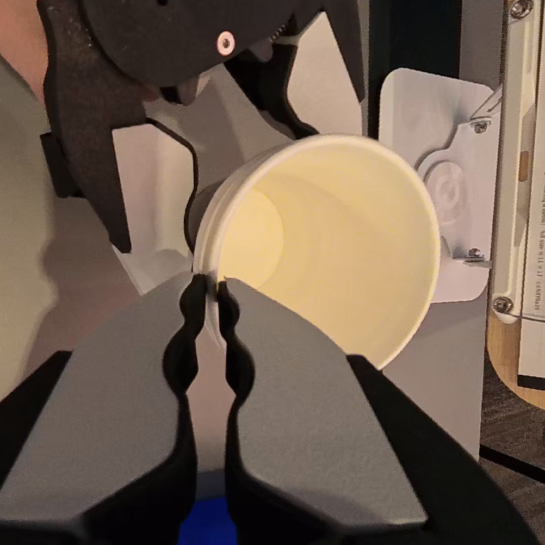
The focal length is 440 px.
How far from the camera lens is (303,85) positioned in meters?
0.165

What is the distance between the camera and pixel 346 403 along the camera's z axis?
0.083 metres

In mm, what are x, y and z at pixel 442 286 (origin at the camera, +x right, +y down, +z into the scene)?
(177, 20, 502)

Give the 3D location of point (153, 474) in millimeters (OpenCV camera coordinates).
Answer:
(-19, 32, 63)

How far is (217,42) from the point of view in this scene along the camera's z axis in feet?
0.440

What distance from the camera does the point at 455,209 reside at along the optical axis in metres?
0.494

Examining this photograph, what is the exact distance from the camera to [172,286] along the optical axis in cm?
11.4

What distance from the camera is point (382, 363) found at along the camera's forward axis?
0.171 metres

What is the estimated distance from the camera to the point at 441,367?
513 mm

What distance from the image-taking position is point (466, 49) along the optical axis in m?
0.509

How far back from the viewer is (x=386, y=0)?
450 mm

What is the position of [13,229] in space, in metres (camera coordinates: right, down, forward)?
(-0.181, -0.028, 0.286)
